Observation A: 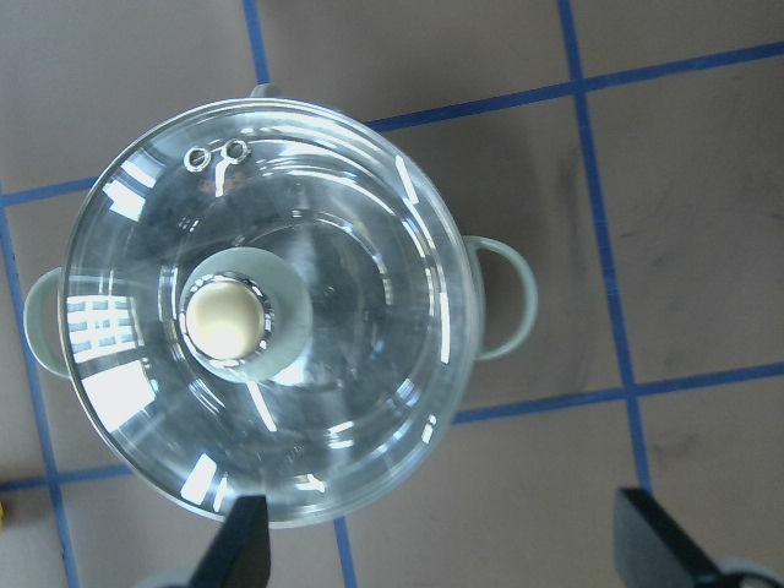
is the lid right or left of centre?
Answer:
left
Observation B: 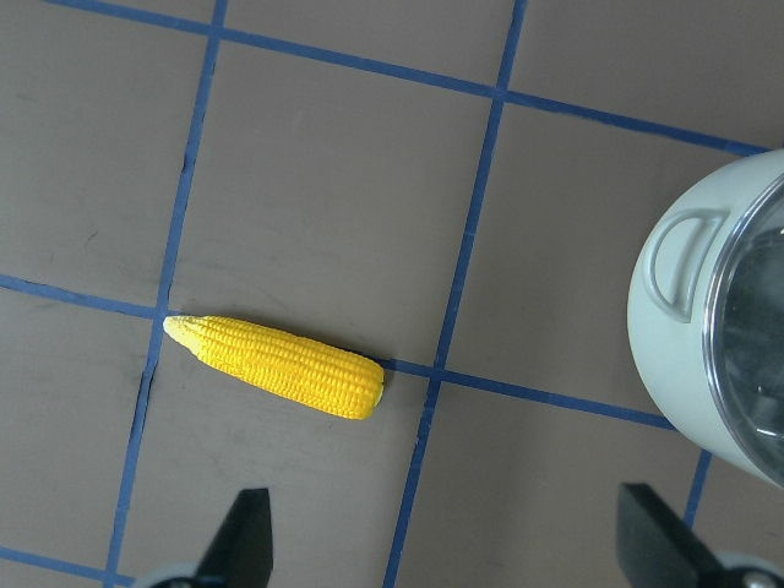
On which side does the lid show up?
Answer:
right
